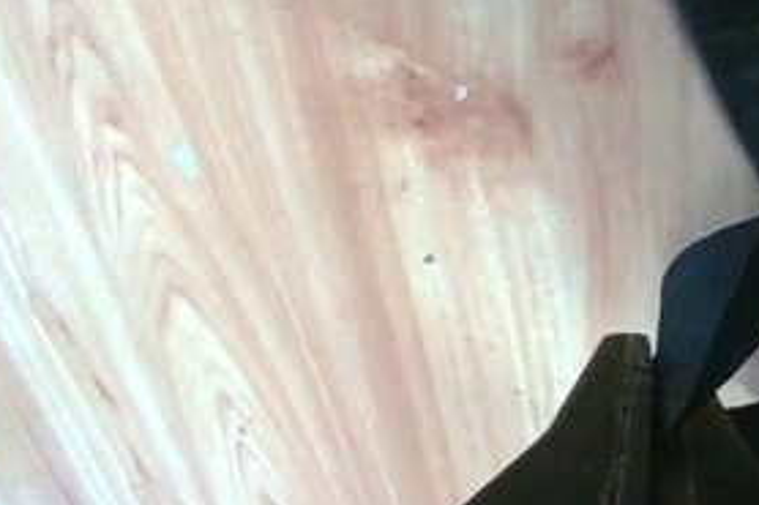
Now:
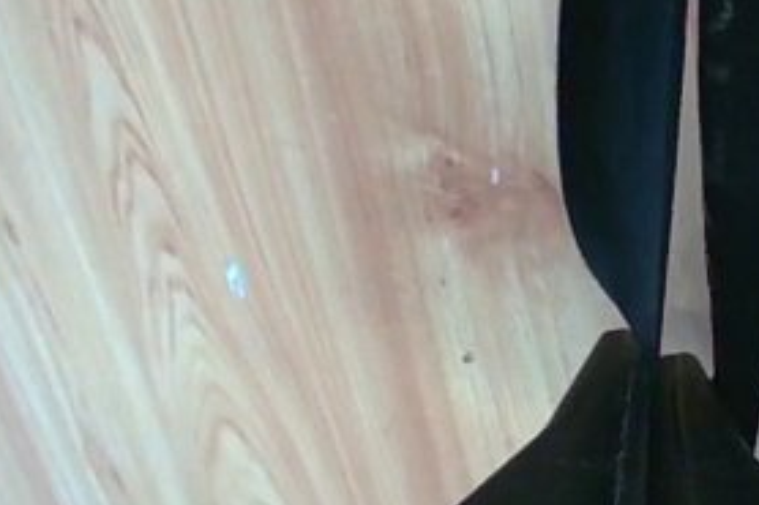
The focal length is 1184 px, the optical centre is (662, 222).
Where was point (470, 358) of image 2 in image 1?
[431, 260]
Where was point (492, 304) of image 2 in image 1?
[456, 212]
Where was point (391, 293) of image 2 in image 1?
[350, 190]
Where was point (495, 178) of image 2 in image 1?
[461, 95]
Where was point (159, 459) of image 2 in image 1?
[108, 317]
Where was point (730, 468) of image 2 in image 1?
on the gripper
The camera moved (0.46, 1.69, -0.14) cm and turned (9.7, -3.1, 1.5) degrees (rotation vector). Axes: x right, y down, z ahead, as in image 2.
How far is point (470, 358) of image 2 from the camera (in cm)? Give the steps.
In image 1: (431, 260)
Lens distortion: small
With the camera's turn undone = (431, 260) rotated by (-9.7, 3.1, -1.5) degrees = (497, 468)
Shift in y = 468 - 358 = 110 px
Pixels from centre = 468 - 222 = 246 px
Depth = (focal length × move down - pixels from centre × move ahead) / shift = (1184 × 1.69 - 246 × (-0.14)) / 110 = (2000.96 - (-34.44)) / 110 = 2035.4 / 110 = 18.5 cm
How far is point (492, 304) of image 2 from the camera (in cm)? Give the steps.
In image 1: (456, 212)
Lens distortion: small
With the camera's turn undone = (456, 212) rotated by (-9.7, 3.1, -1.5) degrees = (522, 418)
Shift in y = 418 - 304 = 114 px
Pixels from centre = 418 - 222 = 196 px
Depth = (focal length × move down - pixels from centre × move ahead) / shift = (1184 × 1.69 - 196 × (-0.14)) / 114 = (2000.96 - (-27.44)) / 114 = 2028.4 / 114 = 17.8 cm
